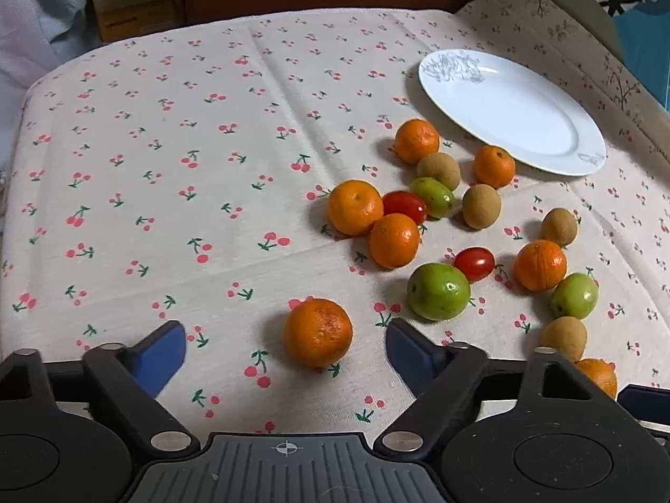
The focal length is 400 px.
Excluding the object nearer the right edge of the view, which one remains, the orange at (317, 332) or the small oval red tomato at (476, 262)?
the orange
Looking at this photo, which side of the orange at (317, 332) holds the small oval red tomato at (476, 262), right or left?
right
If this photo were flipped left-to-right, on which side would the white plate at (491, 95) appear, right or left?
left
